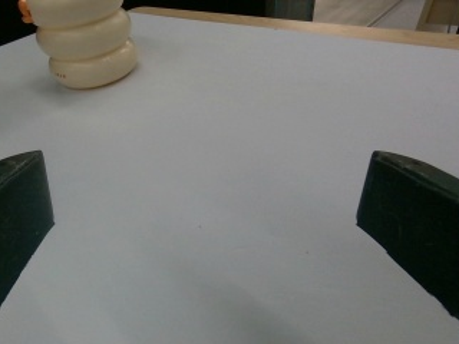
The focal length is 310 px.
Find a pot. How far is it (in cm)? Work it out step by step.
Pixel: (88, 43)
Opposite edges: (39, 44), (134, 44)
Size in the image = 134 − 39 = 95 px
Actual size ≈ 9.8 cm
Distance from the camera = focal length × actual size / size in the image = 310 × 9.8 / 95 = 32.0 cm
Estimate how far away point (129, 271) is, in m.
0.165
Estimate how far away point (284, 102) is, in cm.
26.9
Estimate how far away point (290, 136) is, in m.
0.231
